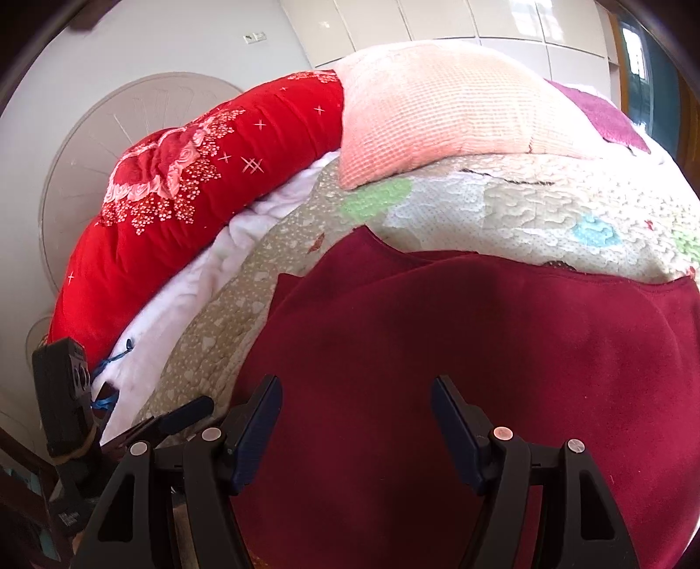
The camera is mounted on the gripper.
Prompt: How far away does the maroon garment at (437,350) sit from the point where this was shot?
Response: approx. 145mm

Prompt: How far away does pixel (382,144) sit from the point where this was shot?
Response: approx. 284mm

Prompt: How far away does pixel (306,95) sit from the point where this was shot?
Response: approx. 390mm

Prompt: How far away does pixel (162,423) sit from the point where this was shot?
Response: approx. 166mm

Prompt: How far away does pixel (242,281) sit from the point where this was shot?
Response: approx. 299mm

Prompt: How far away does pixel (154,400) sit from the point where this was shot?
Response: approx. 232mm

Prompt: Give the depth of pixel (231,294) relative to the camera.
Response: approx. 290mm

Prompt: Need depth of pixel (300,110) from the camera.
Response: approx. 386mm

